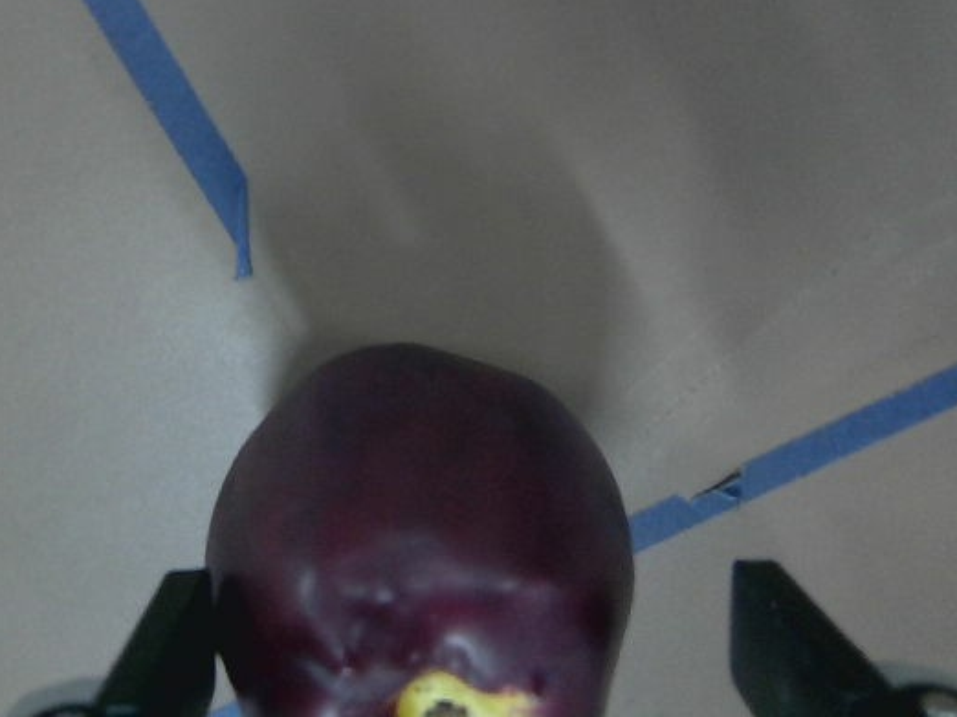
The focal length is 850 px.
(1) Alignment to the dark maroon apple, two components please: lateral and vertical. Measure in m. Answer in a sentence.
Solution: I'd say 0.01 m to the left and 0.02 m up.
